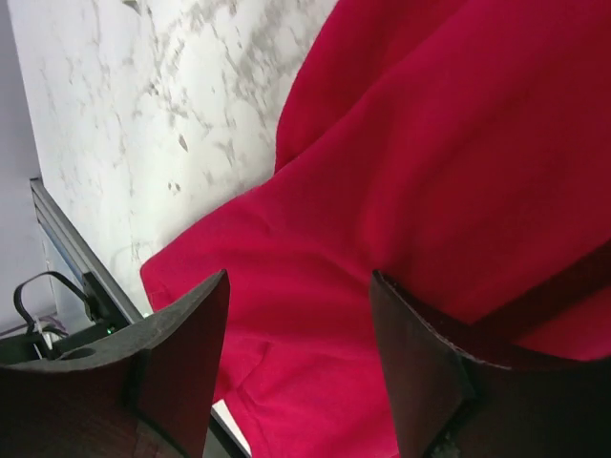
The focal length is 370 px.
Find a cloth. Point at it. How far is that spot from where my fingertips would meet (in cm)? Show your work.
Where the fingertips would meet: pixel (298, 282), depth ~ 14.9 cm
Cloth: pixel (444, 159), depth ~ 10.9 cm
Ahead = object depth - fingertip depth = 10.9 - 14.9 = -4.0 cm
Right of the fingertips ~ 4.3 cm
Down from the fingertips ~ -4.1 cm
Distance = sqrt(ahead**2 + right**2 + down**2) = sqrt((-4.0)**2 + 4.3**2 + (-4.1)**2) = 7.2 cm
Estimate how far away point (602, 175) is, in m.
0.09
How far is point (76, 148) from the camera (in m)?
0.37
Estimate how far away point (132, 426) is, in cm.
6.6
